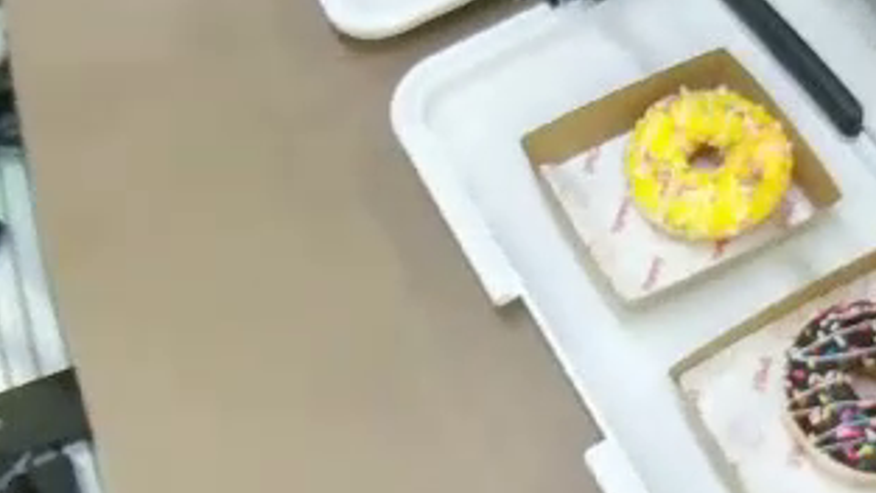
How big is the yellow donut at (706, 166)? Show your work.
Actual size: about 9.4 cm
Opposite edges: (625, 163), (790, 163)
Size in the image = 790 - 625 = 165 px
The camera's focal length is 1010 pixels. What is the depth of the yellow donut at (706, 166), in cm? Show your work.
Depth = focal length * actual size / size in the image = 1010 * 9.4 / 165 = 57.5 cm
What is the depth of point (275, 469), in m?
0.551
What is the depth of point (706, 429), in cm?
50.6
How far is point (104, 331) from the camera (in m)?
0.608
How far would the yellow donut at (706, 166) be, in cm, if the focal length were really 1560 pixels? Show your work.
Depth = focal length * actual size / size in the image = 1560 * 9.4 / 165 = 88.9 cm
